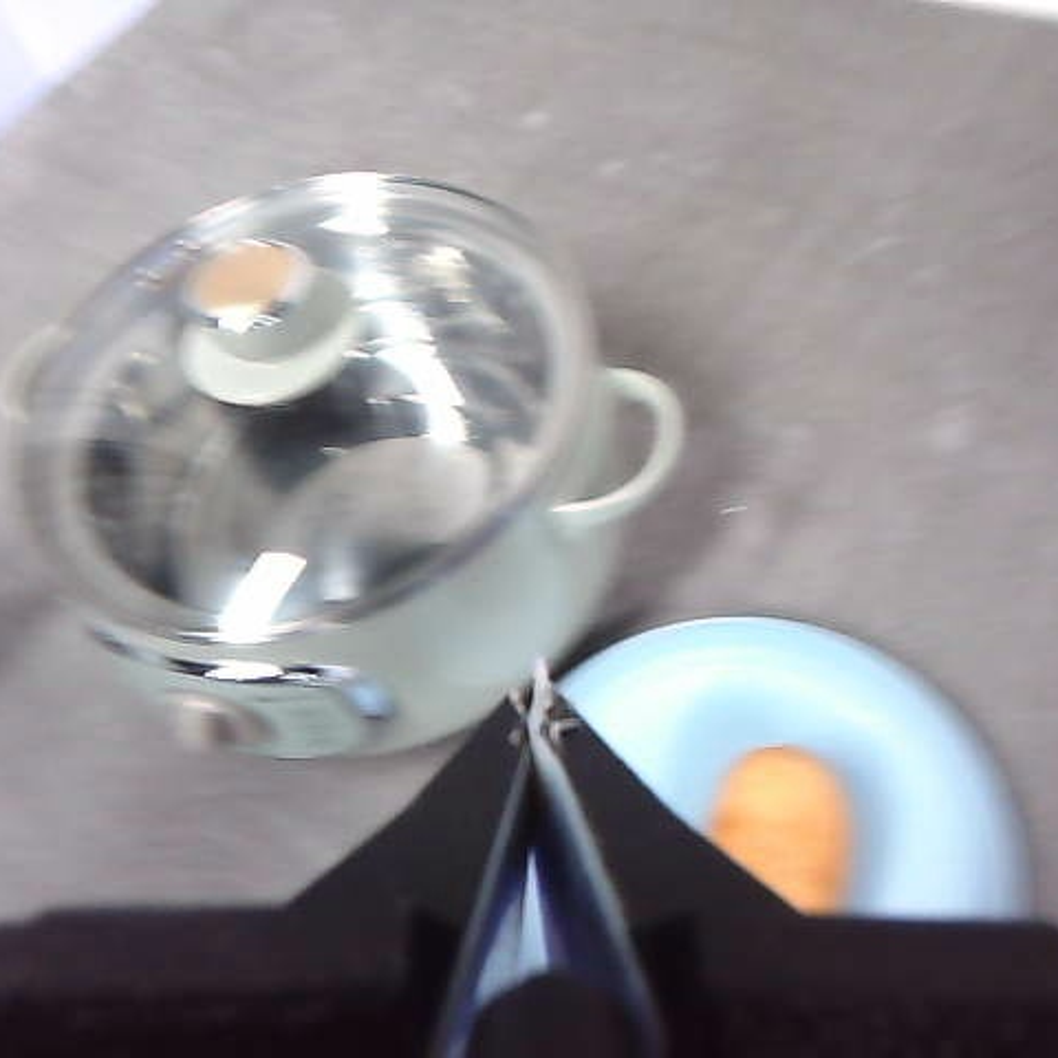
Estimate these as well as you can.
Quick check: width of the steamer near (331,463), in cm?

roughly 23.1cm

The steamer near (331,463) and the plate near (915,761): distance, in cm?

roughly 32.0cm

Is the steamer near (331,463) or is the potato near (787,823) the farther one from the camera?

the steamer

